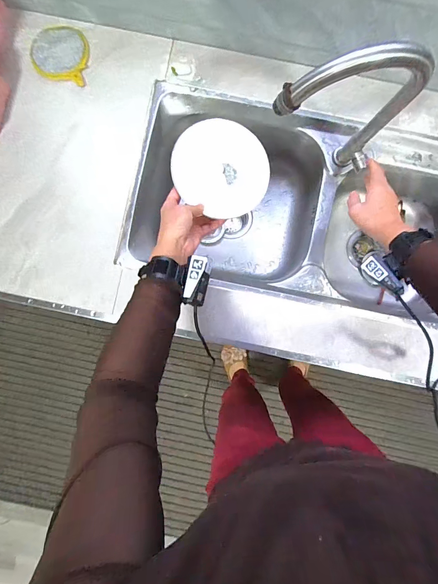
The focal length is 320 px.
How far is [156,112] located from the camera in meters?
0.657

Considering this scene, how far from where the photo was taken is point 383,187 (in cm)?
52.2

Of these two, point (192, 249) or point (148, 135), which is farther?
point (148, 135)

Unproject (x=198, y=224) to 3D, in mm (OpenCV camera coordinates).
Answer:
(-36, -121, 565)

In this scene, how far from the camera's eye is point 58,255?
2.177 feet

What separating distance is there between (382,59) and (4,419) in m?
1.929

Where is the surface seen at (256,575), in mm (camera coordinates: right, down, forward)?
(22, 169, 188)

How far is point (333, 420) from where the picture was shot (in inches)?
32.08

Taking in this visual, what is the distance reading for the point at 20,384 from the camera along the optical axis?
5.132 ft

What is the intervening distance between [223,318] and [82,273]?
0.308 meters

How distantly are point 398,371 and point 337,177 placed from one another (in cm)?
42.9

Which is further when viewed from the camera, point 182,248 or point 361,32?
point 361,32

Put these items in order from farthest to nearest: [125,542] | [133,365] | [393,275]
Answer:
[393,275], [133,365], [125,542]

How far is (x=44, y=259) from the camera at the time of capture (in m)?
0.665

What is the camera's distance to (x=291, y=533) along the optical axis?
212 millimetres

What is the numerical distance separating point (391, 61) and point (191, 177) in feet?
1.065

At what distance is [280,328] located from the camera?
0.627 m

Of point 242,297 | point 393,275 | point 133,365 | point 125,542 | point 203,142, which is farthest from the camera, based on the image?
point 242,297

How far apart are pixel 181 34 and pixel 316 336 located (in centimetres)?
68.4

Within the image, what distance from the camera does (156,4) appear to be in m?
0.630

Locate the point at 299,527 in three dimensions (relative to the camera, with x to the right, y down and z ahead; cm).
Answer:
(5.5, 16.1, 21.6)

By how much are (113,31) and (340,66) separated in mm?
537

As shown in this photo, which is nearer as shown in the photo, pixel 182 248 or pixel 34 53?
pixel 182 248
